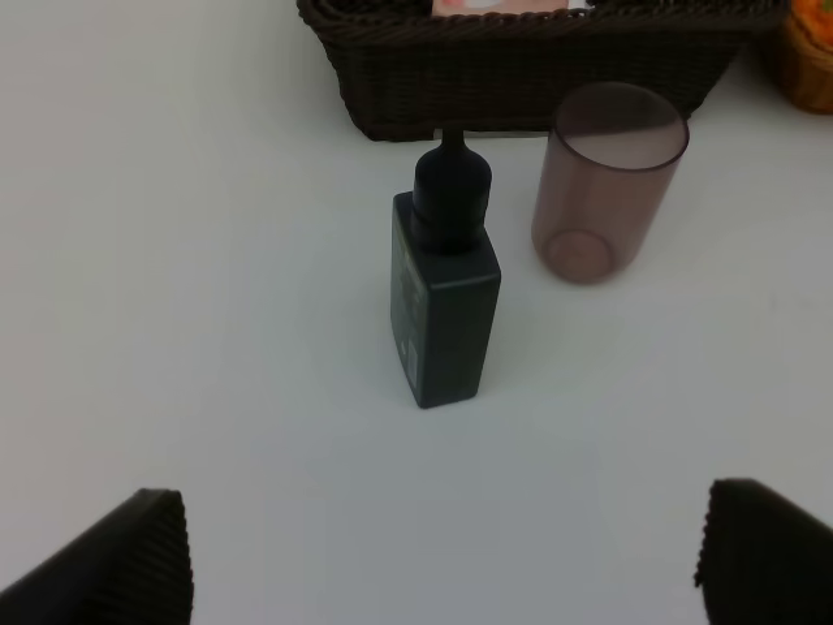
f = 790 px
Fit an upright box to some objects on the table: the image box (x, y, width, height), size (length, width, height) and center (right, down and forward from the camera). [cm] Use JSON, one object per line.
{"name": "black rectangular bottle", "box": [390, 133, 111, 275], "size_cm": [5.8, 3.7, 13.9], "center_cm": [1.1, -1.3, 37.2]}
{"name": "pink translucent cup", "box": [532, 82, 157, 202], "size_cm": [6.4, 5.7, 10.3], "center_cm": [10.0, -6.2, 43.6]}

